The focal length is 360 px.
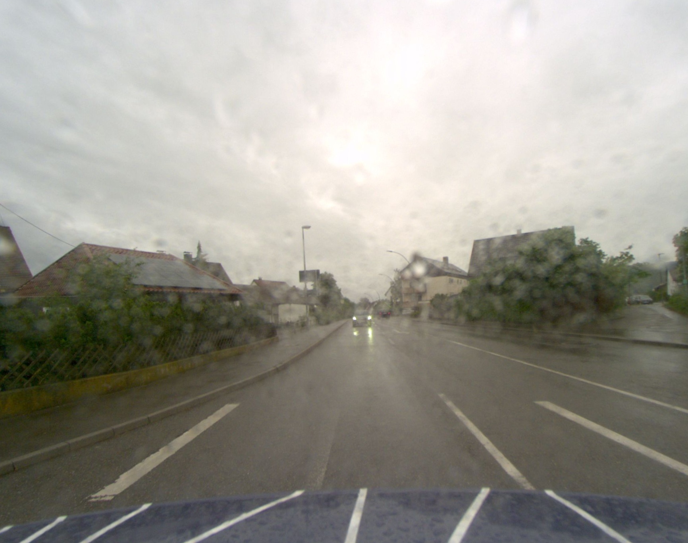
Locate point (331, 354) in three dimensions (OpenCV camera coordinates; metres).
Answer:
(-0.41, 3.00, 12.77)

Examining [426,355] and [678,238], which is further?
[678,238]

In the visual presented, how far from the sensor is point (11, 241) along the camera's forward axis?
86.7 feet

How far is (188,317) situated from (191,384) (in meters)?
2.27

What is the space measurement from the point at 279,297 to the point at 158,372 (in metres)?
32.1

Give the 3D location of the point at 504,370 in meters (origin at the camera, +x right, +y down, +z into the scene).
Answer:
(4.00, 2.46, 8.54)

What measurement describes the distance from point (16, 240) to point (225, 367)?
25919 millimetres

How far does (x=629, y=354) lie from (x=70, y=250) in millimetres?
22971

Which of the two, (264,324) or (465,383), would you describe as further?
(264,324)

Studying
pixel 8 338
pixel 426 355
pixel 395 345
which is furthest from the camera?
pixel 395 345

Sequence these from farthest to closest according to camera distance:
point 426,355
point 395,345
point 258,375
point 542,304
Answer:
point 542,304
point 395,345
point 426,355
point 258,375

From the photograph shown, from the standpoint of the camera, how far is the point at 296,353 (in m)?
12.7

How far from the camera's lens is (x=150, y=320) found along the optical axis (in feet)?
28.5

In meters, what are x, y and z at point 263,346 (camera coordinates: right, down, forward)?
(-3.18, 3.02, 14.39)

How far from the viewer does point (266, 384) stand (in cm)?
817

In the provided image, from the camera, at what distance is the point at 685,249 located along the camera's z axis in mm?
20093

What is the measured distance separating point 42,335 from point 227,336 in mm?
5399

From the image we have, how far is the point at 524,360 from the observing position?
31.8ft

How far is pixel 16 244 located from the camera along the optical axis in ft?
86.6

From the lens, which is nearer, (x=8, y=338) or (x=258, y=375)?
(x=8, y=338)

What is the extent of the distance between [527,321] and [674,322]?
22.6 feet

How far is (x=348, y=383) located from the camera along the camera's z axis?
7.77 meters

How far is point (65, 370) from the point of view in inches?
256
